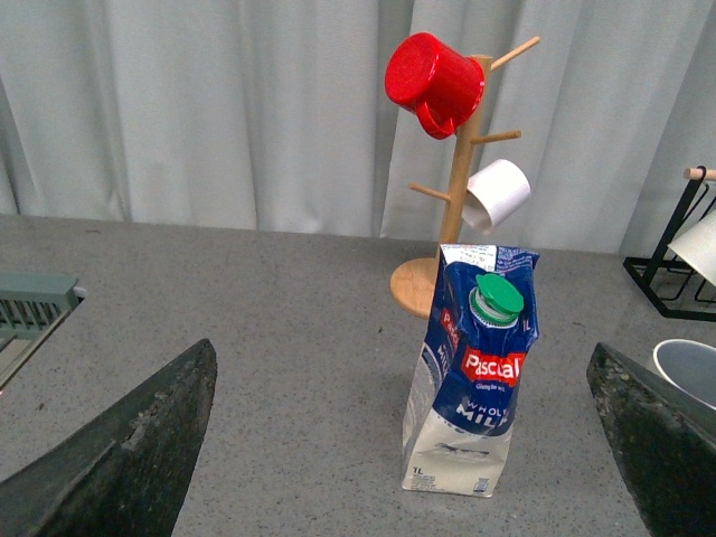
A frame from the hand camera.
So how far away from us is the red cup at pixel (436,83) in this picture?
39.4 centimeters.
Can you estimate how wide the red cup at pixel (436,83) actually is?
9.1 centimeters.
